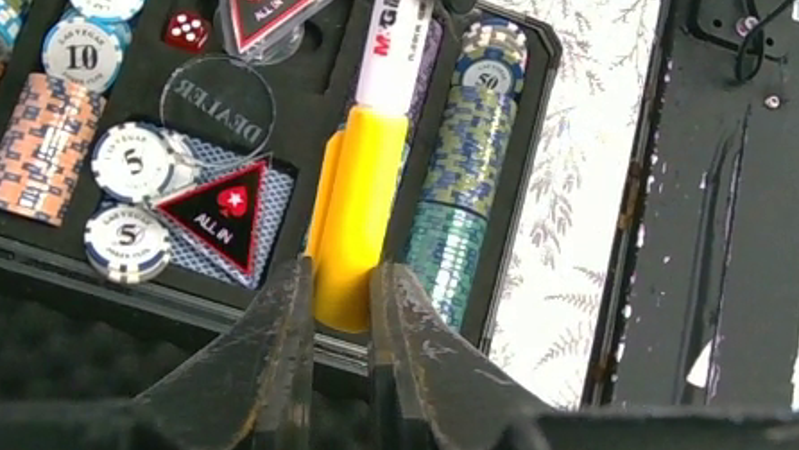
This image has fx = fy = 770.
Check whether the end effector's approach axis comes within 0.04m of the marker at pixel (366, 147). yep
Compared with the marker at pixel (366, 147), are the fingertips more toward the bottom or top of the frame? bottom
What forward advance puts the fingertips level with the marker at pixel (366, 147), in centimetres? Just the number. 1.3
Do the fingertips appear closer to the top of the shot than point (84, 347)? yep
